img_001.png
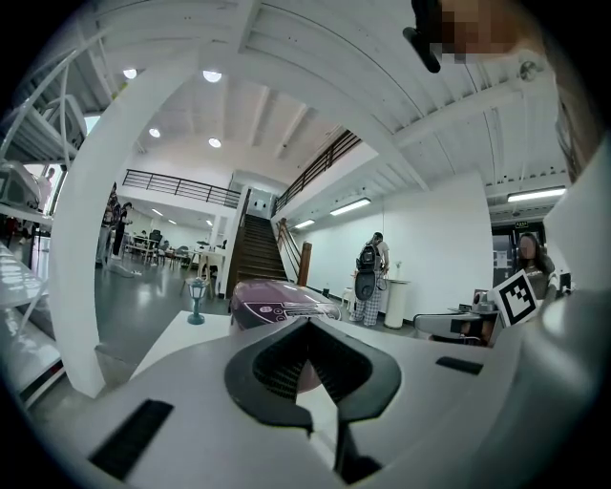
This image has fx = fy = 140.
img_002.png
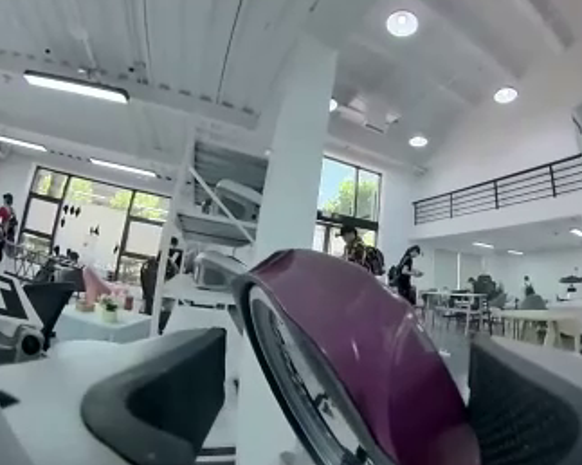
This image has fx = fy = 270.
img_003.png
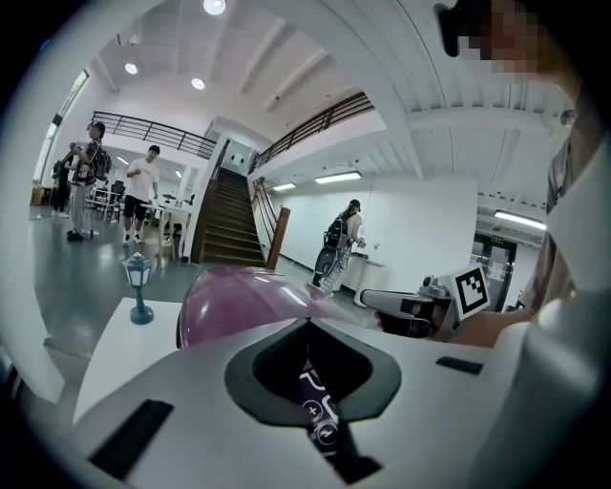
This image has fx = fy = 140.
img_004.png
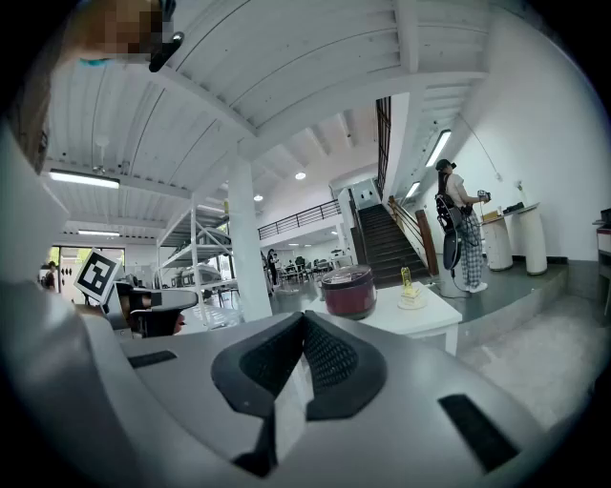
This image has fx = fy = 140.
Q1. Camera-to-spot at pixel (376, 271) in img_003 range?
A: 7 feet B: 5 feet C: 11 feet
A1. A

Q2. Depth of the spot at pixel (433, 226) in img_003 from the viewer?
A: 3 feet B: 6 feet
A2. B

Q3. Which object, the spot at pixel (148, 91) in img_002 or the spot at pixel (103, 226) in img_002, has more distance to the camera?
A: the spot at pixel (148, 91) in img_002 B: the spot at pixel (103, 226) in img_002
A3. B

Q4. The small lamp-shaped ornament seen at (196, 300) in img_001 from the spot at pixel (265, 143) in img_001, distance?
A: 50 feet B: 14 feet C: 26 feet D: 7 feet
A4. C

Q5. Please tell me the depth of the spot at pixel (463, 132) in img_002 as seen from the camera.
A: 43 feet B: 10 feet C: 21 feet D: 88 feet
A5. C

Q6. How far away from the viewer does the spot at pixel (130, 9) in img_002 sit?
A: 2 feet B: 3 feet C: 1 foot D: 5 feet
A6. D

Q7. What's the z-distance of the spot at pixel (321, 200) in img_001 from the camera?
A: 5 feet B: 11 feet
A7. B

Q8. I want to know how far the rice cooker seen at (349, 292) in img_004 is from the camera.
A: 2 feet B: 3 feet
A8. A

